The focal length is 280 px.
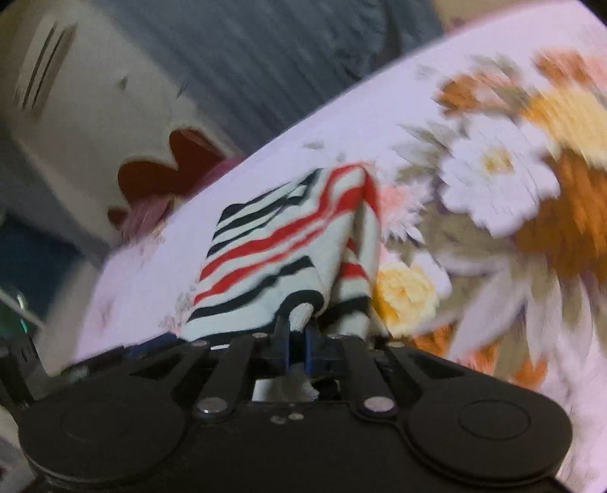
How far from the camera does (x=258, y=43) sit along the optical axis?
1151 mm

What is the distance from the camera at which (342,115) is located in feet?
1.434

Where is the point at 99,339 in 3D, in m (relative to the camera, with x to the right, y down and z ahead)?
(-0.576, 0.234, 0.643)

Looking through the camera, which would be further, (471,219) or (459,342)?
(471,219)

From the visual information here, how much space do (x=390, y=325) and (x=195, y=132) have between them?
5.946 ft

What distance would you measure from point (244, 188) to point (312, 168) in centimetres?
16.6

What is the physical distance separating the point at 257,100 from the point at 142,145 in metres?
0.943

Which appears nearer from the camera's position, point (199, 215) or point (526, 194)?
point (526, 194)

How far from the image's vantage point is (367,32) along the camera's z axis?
1011 mm

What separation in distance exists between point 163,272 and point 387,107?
0.530 m

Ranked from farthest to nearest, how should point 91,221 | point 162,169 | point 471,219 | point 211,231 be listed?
1. point 91,221
2. point 162,169
3. point 211,231
4. point 471,219

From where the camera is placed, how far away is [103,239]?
2119mm

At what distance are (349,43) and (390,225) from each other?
4.545 ft

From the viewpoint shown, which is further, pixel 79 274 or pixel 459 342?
pixel 79 274

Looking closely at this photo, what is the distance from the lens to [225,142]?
1.657 metres

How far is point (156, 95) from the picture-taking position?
56.51 inches

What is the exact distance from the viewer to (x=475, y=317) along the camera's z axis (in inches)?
6.15

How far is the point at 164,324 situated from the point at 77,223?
92.12 inches

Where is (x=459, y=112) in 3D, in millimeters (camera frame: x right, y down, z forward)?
(193, -174, 262)

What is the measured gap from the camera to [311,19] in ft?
3.382

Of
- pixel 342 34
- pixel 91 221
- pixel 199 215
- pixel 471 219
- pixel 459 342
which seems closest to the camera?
pixel 459 342

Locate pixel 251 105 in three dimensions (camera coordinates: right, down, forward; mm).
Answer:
(-272, -888, 1451)

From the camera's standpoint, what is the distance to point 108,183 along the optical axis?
6.396 ft
